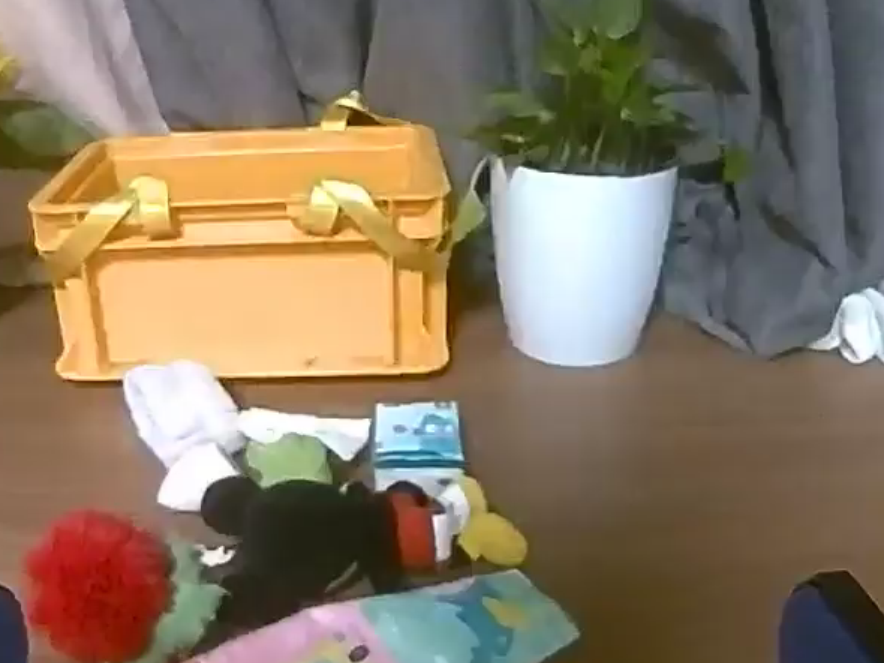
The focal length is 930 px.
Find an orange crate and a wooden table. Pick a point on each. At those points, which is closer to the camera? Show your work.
Orange crate: pixel (249, 255), depth ≈ 62.3 cm
Wooden table: pixel (763, 555), depth ≈ 48.0 cm
Comparison: 48.0 < 62.3
Closer to the camera: wooden table
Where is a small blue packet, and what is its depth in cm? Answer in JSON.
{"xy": [421, 443], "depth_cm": 54.6}
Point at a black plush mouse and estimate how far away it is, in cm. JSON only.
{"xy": [313, 540], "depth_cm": 44.8}
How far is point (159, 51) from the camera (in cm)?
80.1
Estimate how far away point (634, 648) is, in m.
0.42
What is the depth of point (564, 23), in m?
0.63
